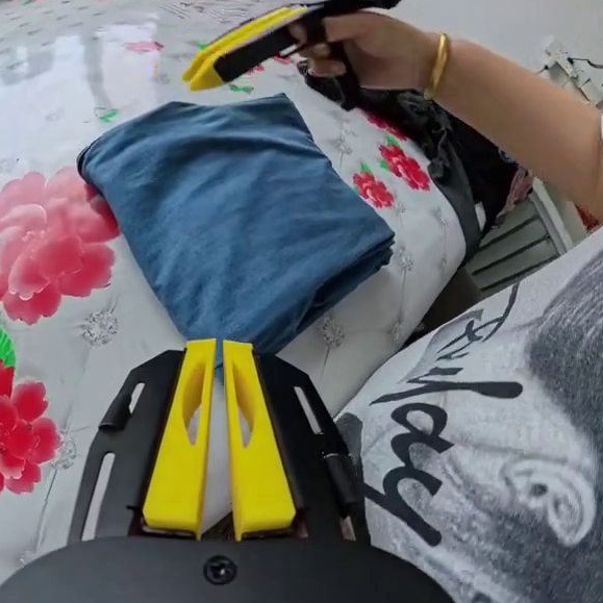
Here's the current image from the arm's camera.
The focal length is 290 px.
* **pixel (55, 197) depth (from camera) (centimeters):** 26.3
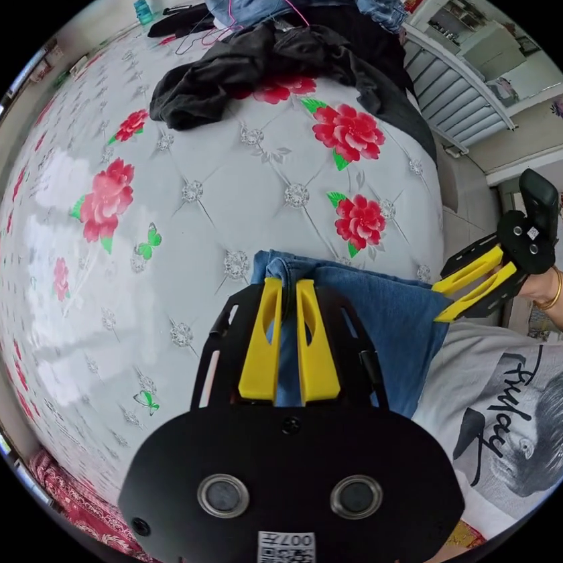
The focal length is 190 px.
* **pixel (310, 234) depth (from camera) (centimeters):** 24.6
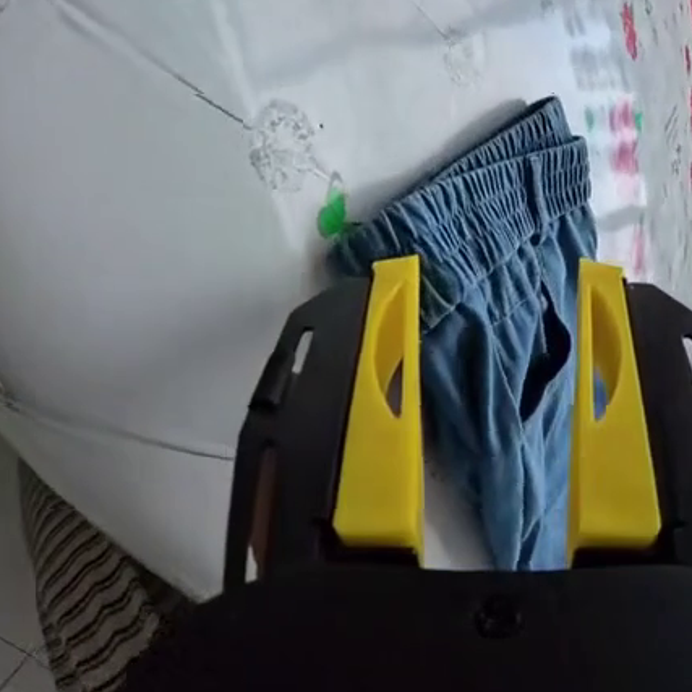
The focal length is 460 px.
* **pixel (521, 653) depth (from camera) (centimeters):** 4.7
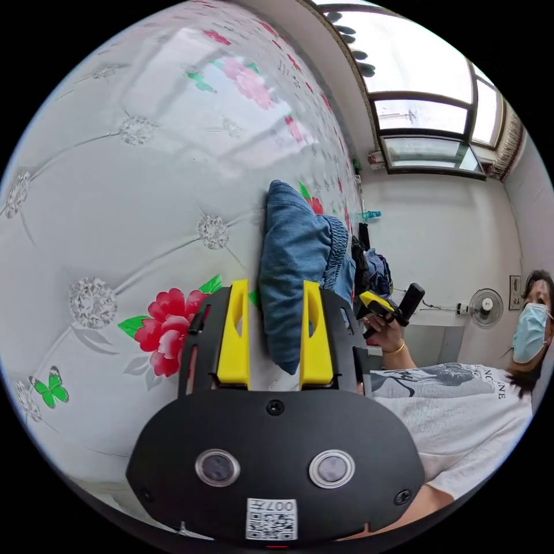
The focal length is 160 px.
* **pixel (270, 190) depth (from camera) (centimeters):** 22.1
